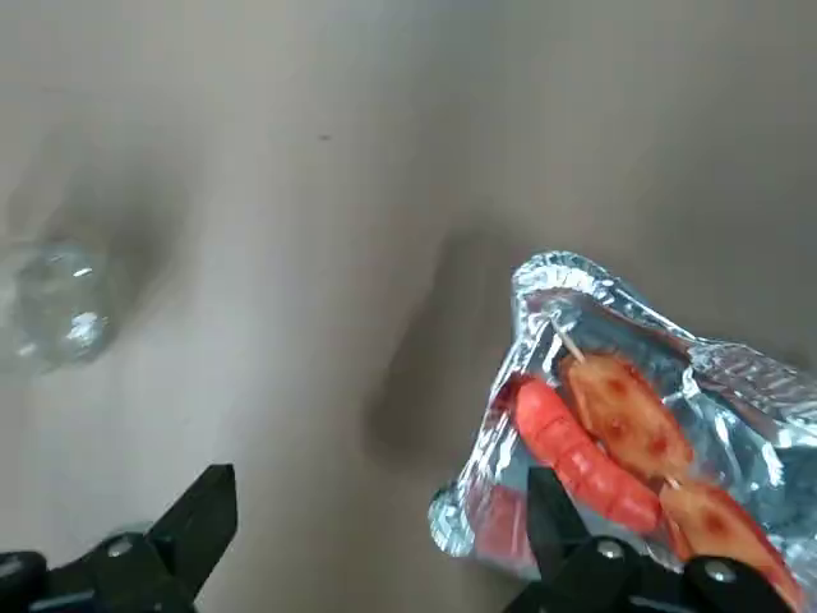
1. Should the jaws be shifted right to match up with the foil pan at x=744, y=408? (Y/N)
Y
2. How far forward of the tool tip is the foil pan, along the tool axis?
10.5 cm
